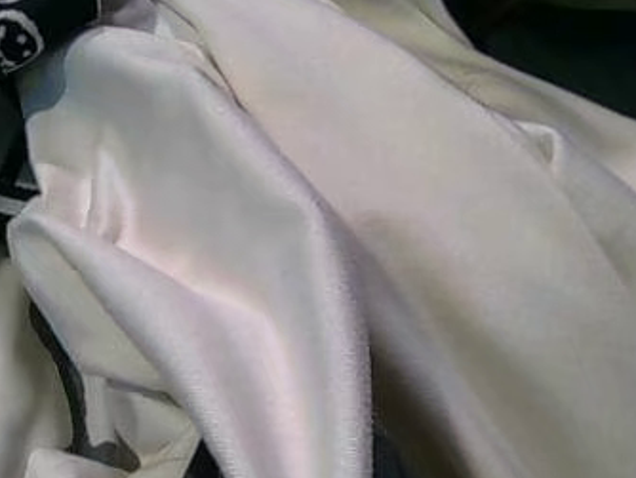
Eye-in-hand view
[request] By how much does the camera's distance to the spot at pixel (345, 178) exceed its distance to the point @ (393, 338)? No need to be exact.
[reply] About 1 inch
[request] how much further back is the spot at pixel (155, 37) compared to the point @ (358, 416)
No need to be exact.
[reply] About 3 inches
[request] In this image, is the spot at pixel (139, 252) over 2 inches away from the camera? Write 1 for yes and 0 for no.
[reply] 1
[request] Determine whether the spot at pixel (246, 172) or the spot at pixel (555, 153) is closer to the camera.
[reply] The spot at pixel (246, 172)
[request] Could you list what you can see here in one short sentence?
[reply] There is rumpled pale fabric, some dark material around it, and a black item with a white pattern in the top left corner.
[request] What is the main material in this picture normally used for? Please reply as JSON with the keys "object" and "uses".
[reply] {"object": "fabric", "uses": ["making clothes", "making household linens"]}
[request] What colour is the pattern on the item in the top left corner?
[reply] White
